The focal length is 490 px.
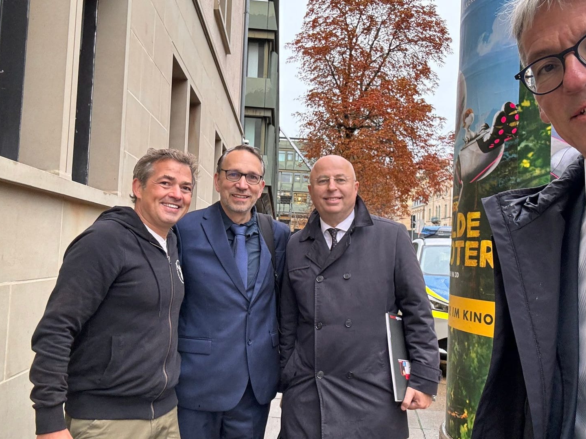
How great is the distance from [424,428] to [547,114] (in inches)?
185

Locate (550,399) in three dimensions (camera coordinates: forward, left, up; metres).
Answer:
(1.32, -0.71, -0.49)

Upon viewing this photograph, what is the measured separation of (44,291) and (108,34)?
237 centimetres

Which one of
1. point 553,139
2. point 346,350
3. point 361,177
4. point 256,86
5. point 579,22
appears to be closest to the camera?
point 579,22

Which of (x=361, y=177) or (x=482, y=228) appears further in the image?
(x=361, y=177)

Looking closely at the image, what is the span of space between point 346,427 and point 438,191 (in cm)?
1230

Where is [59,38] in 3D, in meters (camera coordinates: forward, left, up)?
(3.24, 1.50, 1.17)

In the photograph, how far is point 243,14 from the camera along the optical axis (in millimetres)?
13898

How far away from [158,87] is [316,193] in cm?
334

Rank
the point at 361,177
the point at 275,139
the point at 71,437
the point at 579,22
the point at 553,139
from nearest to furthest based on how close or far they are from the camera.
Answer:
the point at 579,22
the point at 71,437
the point at 553,139
the point at 361,177
the point at 275,139

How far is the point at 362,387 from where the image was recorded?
257 centimetres

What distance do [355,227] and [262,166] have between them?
71cm

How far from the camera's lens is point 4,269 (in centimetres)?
259

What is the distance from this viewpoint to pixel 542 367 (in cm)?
132

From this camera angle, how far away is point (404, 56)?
43.9ft

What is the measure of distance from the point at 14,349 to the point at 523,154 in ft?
10.8

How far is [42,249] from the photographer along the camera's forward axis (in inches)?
120

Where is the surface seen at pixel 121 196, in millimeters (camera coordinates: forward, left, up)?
(4374, 1493, 204)

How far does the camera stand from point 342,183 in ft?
9.33

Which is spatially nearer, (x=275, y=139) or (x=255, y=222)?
(x=255, y=222)

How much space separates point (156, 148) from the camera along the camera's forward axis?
551cm

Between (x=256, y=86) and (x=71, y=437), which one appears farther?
(x=256, y=86)

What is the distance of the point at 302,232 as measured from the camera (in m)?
2.90
